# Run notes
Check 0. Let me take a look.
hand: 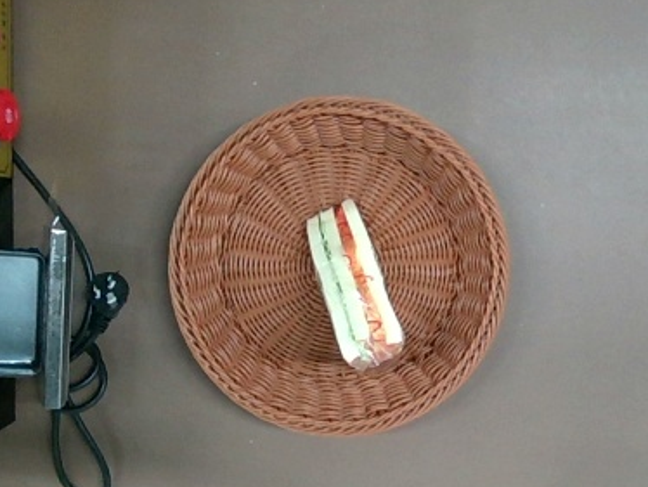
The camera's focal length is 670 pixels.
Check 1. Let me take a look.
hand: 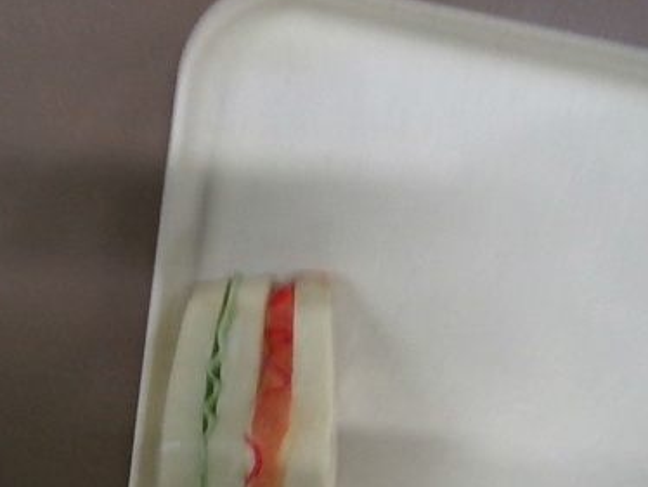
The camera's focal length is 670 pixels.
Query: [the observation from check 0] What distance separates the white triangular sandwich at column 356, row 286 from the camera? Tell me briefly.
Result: Maybe 54.1 cm.
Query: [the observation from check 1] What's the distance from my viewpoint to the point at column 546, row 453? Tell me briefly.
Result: Estimated at 23.2 cm.
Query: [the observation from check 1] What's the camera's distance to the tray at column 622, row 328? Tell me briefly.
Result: I'd say 22.3 cm.
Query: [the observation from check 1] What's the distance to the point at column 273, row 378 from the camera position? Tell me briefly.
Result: Roughly 19.8 cm from the viewpoint.
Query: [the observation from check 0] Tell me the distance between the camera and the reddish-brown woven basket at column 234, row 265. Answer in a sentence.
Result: The camera is 62.3 cm from the reddish-brown woven basket at column 234, row 265.
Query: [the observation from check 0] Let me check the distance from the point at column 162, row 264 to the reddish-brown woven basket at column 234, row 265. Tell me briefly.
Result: Just about 7.0 cm.
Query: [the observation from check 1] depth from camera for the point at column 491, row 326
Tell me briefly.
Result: 22.6 cm, roughly.
